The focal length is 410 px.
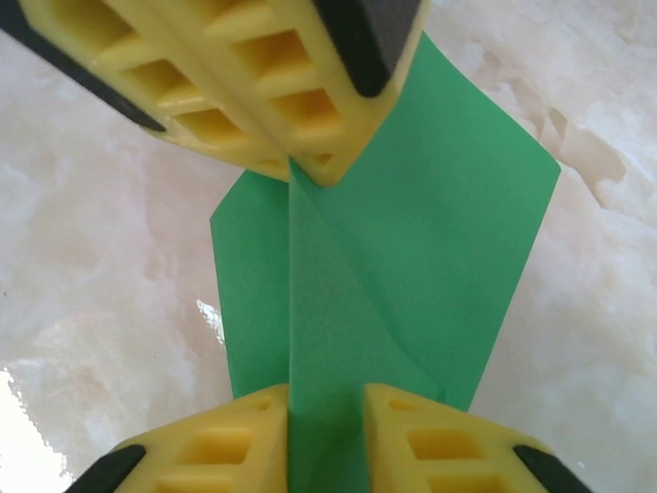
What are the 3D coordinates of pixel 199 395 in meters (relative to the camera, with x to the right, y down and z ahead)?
(-0.034, 0.039, 0.107)

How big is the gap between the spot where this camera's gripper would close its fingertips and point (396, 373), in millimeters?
23

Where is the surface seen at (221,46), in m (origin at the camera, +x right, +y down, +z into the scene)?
(-0.013, -0.025, 0.049)

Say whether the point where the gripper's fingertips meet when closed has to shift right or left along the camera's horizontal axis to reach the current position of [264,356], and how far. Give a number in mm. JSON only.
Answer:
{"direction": "left", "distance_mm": 18}

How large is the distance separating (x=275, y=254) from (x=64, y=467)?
7.3cm

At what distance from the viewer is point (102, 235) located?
0.12 meters

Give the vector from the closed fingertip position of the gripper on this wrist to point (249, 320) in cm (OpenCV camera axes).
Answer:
(-2.2, -1.6, 1.8)

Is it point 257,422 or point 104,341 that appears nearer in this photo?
point 257,422

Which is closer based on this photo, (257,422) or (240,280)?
(257,422)

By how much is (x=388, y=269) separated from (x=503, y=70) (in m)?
0.11

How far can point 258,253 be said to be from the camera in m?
0.12

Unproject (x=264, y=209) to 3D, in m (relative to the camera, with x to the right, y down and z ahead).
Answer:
(-0.019, -0.013, 0.122)

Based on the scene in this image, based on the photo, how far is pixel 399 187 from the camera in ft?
0.42

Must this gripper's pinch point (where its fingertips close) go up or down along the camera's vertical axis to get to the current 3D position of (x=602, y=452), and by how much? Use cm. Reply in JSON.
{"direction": "down", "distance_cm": 2.7}

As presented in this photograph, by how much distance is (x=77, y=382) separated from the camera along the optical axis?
0.336 feet

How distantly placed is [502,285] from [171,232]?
4.15 inches

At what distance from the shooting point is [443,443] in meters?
0.07

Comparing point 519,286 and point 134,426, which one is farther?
point 519,286

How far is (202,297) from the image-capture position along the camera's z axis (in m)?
0.12

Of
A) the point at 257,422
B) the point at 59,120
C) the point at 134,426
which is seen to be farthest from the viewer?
the point at 59,120

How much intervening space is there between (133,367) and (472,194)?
0.380 feet

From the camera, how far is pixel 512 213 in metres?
0.14

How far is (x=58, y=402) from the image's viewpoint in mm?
100

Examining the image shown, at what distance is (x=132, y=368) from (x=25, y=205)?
5.7 centimetres

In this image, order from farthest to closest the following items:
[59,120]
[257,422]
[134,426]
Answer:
[59,120], [134,426], [257,422]

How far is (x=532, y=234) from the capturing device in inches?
5.60

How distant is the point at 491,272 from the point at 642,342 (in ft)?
0.20
